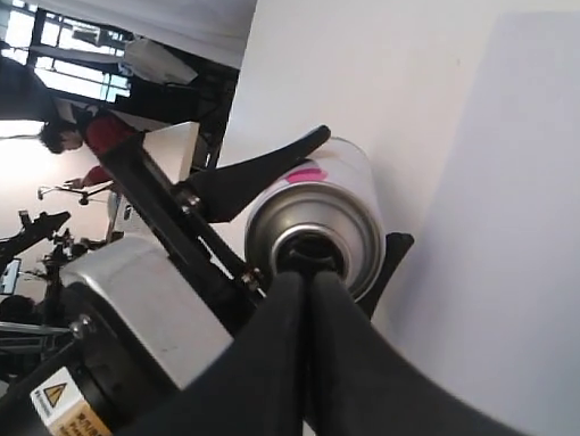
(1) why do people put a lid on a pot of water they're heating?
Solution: it traps the heat so the water boils faster.
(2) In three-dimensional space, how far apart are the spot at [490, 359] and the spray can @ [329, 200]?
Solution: 12.4 centimetres
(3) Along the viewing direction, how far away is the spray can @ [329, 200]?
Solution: 18.0 centimetres
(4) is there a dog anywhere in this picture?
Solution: no, there's no dog
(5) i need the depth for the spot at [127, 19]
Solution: 131.7 centimetres
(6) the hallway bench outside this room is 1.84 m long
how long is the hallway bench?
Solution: 1.84 m
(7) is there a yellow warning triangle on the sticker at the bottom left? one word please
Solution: yes
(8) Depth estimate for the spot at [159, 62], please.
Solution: 285.3 centimetres
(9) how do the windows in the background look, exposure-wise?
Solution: very bright and washed out
